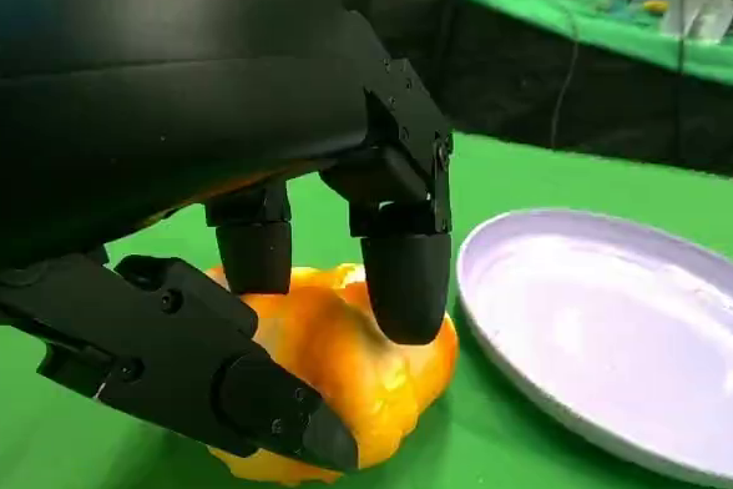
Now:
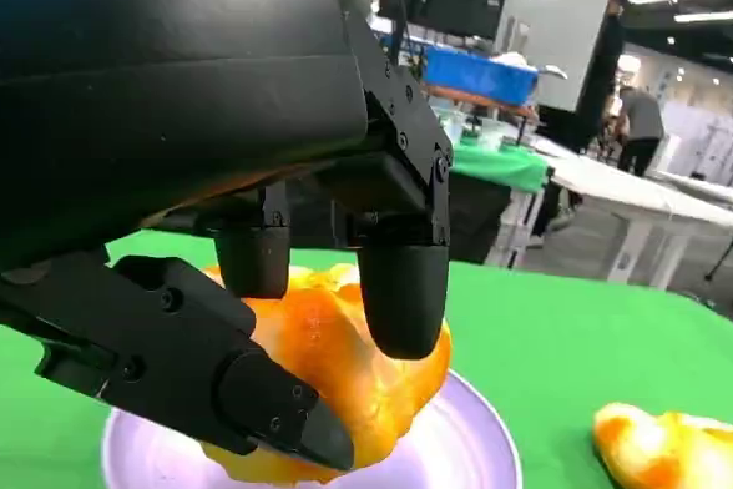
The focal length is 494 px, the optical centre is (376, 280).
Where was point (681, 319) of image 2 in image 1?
out of view
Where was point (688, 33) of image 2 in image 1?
out of view
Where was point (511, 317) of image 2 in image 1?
out of view
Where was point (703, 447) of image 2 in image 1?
out of view
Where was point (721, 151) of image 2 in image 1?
out of view
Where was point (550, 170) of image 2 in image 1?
out of view
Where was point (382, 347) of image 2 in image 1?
moved
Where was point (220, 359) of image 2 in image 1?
on the gripper
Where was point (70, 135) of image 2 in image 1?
on the gripper
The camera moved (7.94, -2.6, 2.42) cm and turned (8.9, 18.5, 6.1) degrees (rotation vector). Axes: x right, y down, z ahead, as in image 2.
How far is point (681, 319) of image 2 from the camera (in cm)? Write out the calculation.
Same point in image 1: out of view, so can't triangulate
Depth ≈ 55.7 cm
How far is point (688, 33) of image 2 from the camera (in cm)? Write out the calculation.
Same point in image 1: out of view, so can't triangulate
Depth ≈ 442.9 cm
